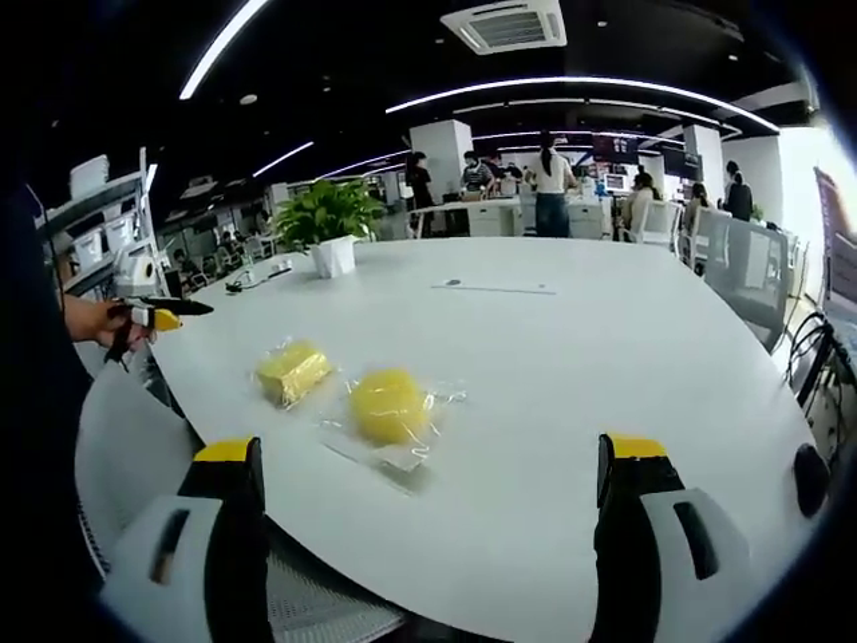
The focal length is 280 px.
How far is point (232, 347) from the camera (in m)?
0.522
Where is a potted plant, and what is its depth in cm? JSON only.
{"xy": [323, 220], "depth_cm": 78.1}
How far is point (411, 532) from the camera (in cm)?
17.1
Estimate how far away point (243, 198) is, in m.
4.930
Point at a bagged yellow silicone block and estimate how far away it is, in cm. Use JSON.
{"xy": [287, 375], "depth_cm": 33.8}
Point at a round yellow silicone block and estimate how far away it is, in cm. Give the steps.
Position in the image: (388, 398)
Opposite edges: (355, 414), (424, 400)
Size in pixels = √((424 − 355)² + (414 − 400)²) = 70 px
Physical size ≈ 7.1 cm
Distance from the camera = focal length × physical size / size in pixels = 280 × 7.1 / 70 = 28.4 cm
